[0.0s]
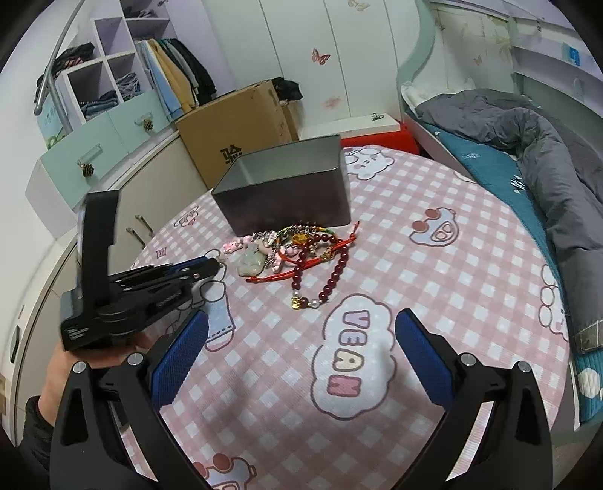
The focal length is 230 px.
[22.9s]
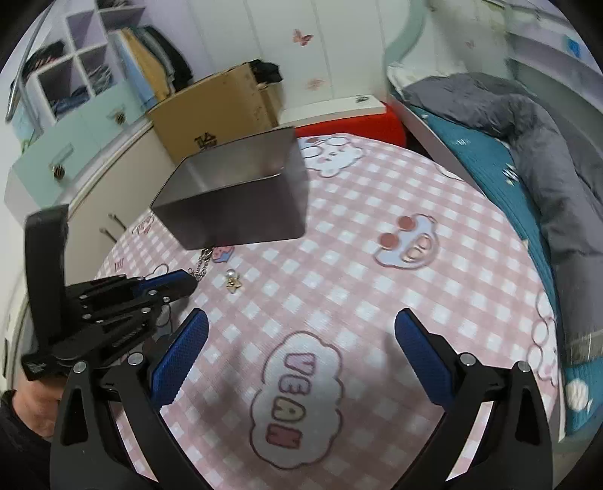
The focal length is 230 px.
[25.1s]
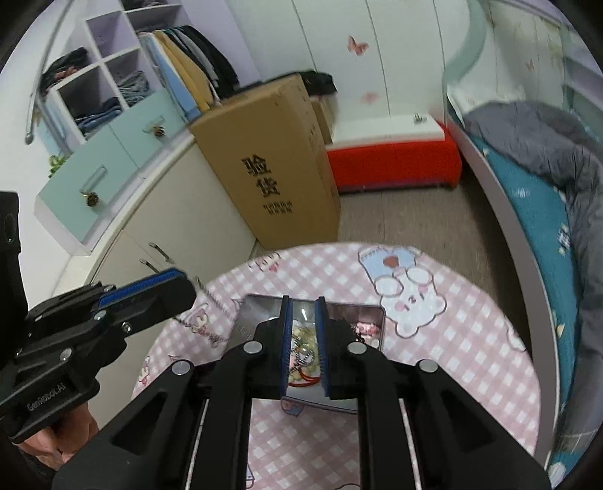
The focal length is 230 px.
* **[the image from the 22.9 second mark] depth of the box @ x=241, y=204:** 177 mm
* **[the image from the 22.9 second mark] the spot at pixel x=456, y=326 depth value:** 123 mm
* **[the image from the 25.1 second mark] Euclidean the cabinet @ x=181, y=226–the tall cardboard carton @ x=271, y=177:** 421 mm
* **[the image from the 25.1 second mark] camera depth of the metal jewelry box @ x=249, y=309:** 233 mm
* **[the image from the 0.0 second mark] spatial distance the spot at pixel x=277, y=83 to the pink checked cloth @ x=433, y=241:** 1279 mm
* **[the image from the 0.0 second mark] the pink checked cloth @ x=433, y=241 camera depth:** 195 mm
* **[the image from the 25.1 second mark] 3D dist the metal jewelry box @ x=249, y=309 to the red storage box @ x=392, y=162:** 1162 mm
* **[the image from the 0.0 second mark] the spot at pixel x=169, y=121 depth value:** 941 mm
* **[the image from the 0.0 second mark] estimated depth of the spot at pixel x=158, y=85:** 798 mm
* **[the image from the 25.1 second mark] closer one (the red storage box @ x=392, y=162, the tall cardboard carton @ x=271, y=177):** The tall cardboard carton
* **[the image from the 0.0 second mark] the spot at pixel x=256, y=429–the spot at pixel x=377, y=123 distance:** 1522 mm
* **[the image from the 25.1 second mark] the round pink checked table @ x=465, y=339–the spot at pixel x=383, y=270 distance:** 131 mm
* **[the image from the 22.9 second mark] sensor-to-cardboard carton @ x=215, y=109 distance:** 768 mm
